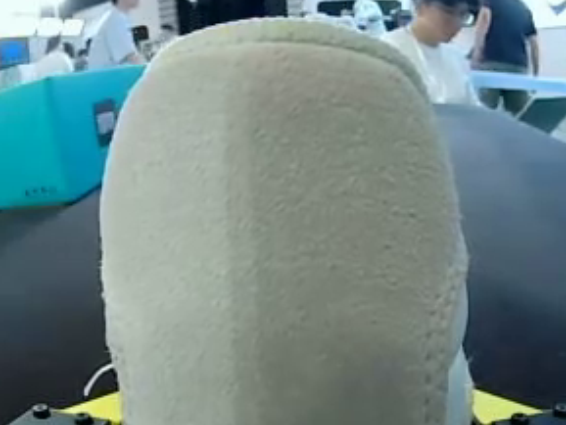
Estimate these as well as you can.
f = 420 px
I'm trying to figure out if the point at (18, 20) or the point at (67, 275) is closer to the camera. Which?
I'd say the point at (67, 275).
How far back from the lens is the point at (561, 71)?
Approximately 3.235 meters.
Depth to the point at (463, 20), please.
About 1.140 meters from the camera.
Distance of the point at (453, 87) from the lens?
Maybe 1.288 meters.
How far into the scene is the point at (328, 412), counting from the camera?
The camera is 0.052 meters from the point at (328, 412).
